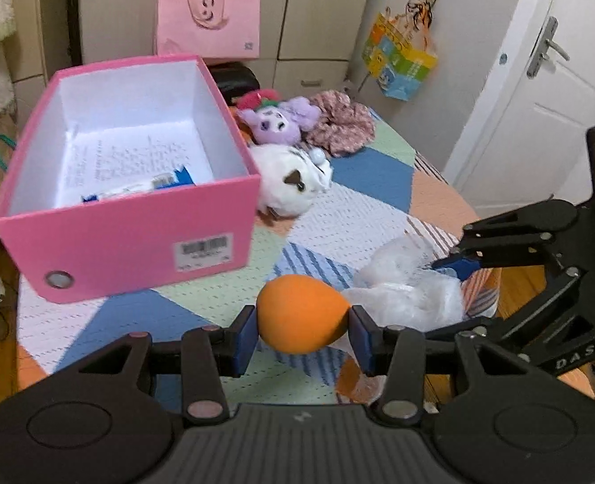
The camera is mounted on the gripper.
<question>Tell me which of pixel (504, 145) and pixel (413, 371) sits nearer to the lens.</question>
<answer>pixel (413, 371)</answer>
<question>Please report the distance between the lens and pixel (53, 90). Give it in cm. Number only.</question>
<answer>28.8</answer>
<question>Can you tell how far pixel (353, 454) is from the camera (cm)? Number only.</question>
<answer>4.6</answer>
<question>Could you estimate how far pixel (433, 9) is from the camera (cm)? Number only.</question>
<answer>79.4</answer>
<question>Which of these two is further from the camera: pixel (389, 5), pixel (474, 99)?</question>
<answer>pixel (389, 5)</answer>
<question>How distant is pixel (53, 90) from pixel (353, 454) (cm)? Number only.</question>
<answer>44.5</answer>
